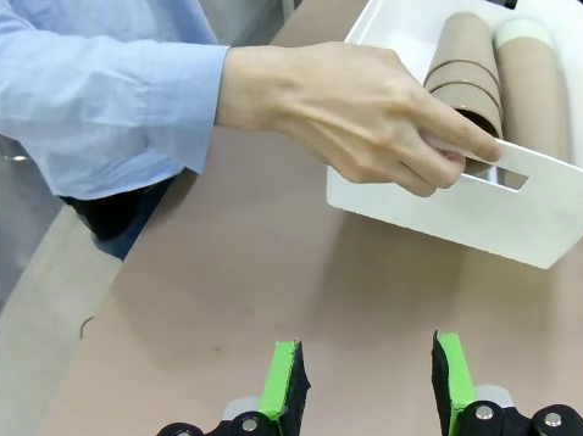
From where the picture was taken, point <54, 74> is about 0.27m away.
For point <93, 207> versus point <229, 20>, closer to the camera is point <93, 207>.
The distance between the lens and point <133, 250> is 0.58m.
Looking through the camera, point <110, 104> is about 0.27m away.
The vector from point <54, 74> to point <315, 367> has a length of 0.37m.
